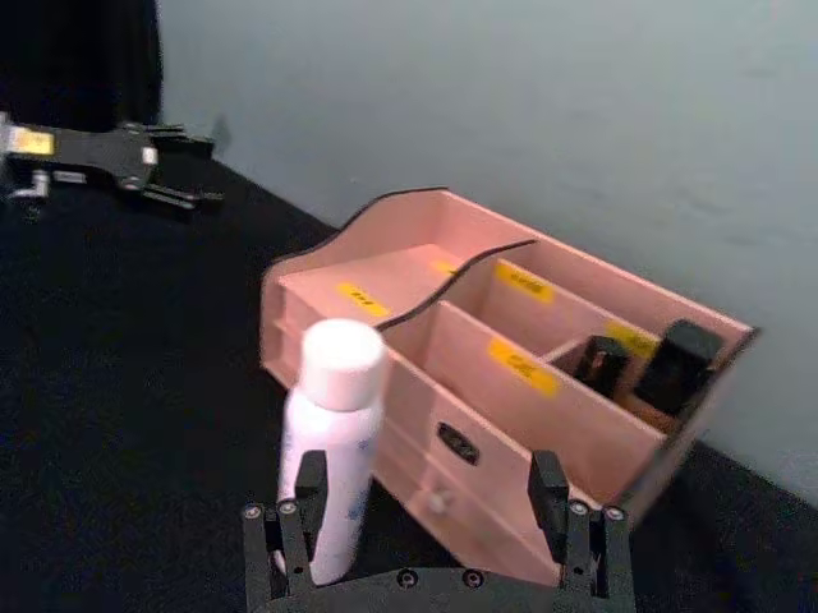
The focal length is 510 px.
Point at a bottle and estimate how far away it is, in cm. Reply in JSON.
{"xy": [334, 409], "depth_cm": 20.9}
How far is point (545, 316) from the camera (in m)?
0.356
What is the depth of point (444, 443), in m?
0.288
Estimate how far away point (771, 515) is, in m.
0.365
